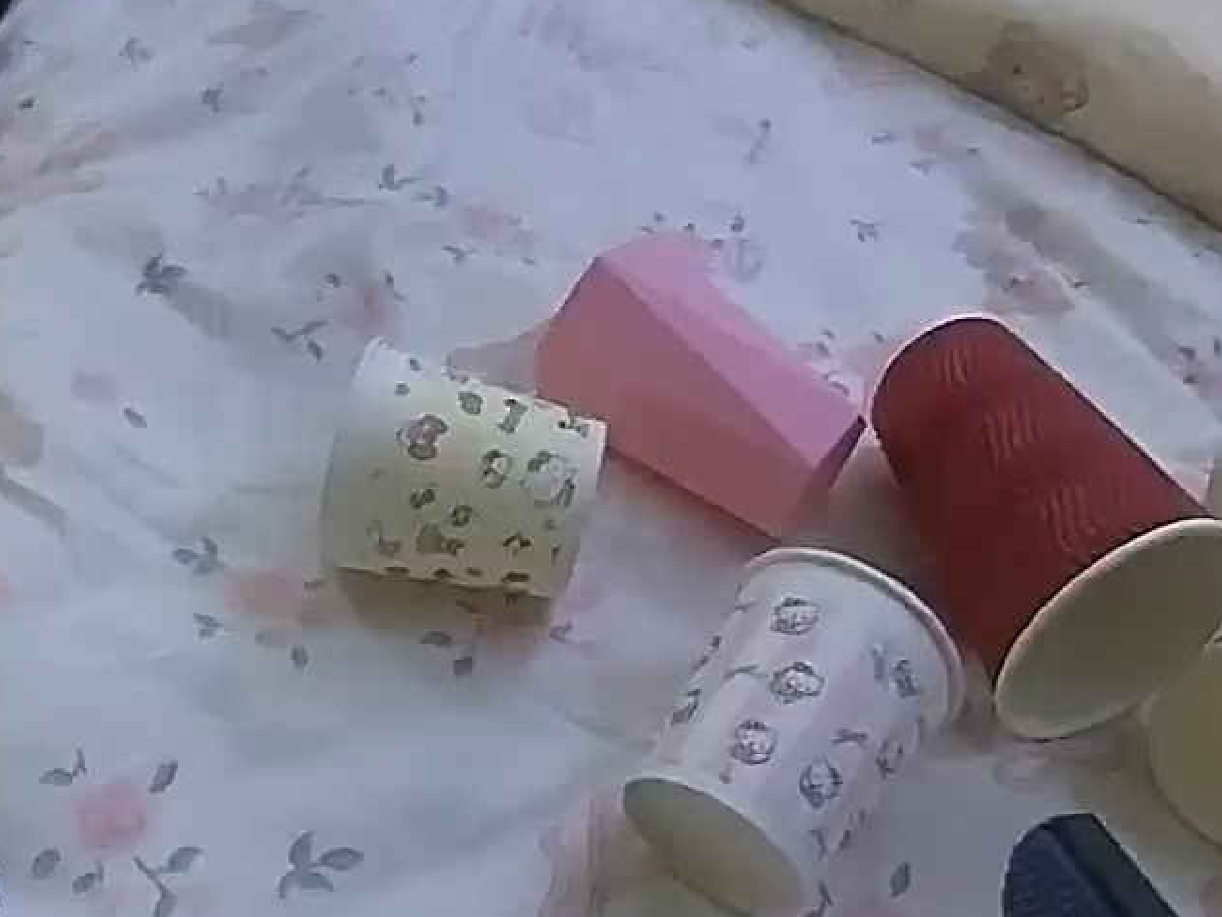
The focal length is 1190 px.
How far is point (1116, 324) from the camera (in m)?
0.471
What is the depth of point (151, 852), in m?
0.279
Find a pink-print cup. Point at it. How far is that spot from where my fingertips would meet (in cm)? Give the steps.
Where the fingertips would meet: pixel (493, 788), depth ≈ 13.1 cm
Pink-print cup: pixel (826, 681), depth ≈ 26.8 cm
Forward = object depth - fingertip depth = 26.8 - 13.1 = 13.7 cm
Right of the fingertips ≈ 7.7 cm
Down from the fingertips ≈ 1.3 cm
Straight-line distance = √(forward² + right² + down²) = √(13.7² + 7.7² + 1.3²) = 15.8 cm
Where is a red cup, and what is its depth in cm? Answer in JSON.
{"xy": [1083, 575], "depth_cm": 28.2}
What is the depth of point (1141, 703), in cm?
33.4
